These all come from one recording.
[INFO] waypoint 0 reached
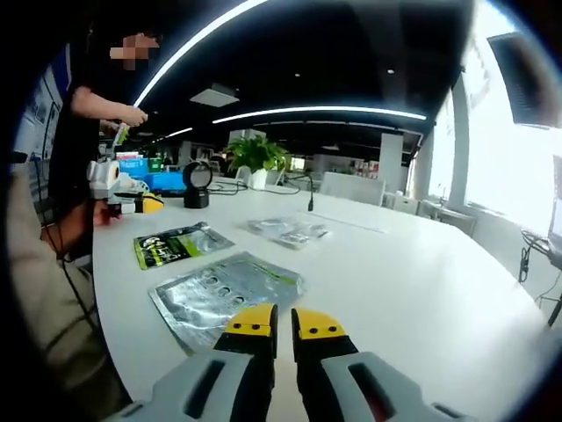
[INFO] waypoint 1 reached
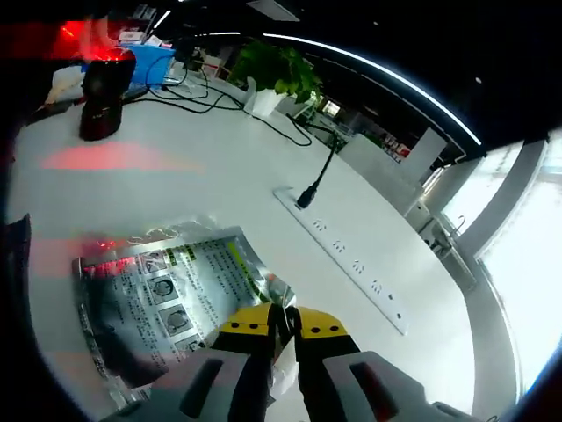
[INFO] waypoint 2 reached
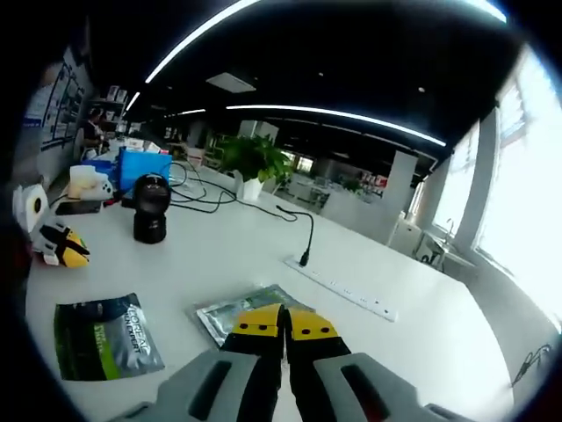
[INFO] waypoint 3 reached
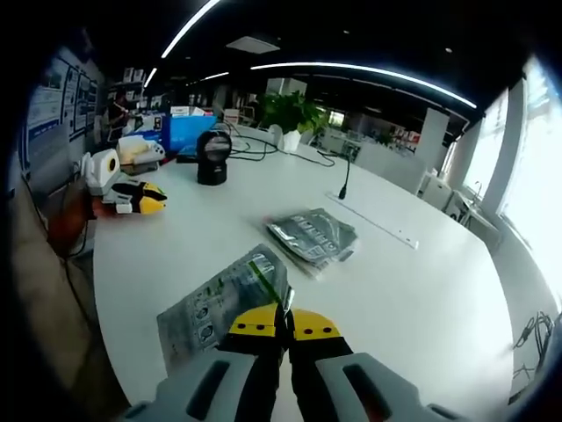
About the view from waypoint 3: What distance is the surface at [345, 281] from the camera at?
26.1 centimetres.
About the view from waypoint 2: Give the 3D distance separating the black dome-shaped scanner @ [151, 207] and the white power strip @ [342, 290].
43.9 centimetres.
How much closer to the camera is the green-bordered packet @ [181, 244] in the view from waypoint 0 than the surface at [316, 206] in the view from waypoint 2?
420.8 centimetres.
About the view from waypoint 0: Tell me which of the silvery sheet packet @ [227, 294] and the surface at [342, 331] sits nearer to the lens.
The surface at [342, 331].
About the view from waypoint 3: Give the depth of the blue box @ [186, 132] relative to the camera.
61.1 centimetres.
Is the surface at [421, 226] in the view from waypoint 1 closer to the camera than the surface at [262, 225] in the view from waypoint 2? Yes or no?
No.
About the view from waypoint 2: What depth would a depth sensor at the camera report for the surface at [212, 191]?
84.6 centimetres.
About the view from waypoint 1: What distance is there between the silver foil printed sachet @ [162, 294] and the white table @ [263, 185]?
21.4 centimetres.
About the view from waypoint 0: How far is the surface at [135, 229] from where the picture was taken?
27.5 centimetres.
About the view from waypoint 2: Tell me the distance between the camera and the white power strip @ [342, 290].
38.0 centimetres.
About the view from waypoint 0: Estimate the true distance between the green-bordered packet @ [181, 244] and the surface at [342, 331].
26.4 centimetres.
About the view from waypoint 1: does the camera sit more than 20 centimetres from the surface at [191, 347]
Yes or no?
No.
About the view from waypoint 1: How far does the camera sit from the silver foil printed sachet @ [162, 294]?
9.2 centimetres.
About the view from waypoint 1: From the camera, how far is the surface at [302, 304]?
16.0 centimetres.
